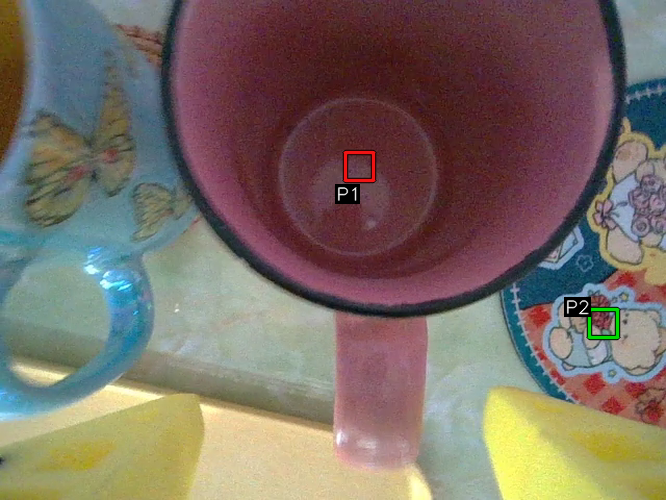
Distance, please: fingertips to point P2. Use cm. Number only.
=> 16.6
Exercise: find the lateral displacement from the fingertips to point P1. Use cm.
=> right by 0.9
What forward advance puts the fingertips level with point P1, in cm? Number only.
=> 11.9
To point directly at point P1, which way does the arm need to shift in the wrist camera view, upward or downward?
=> up
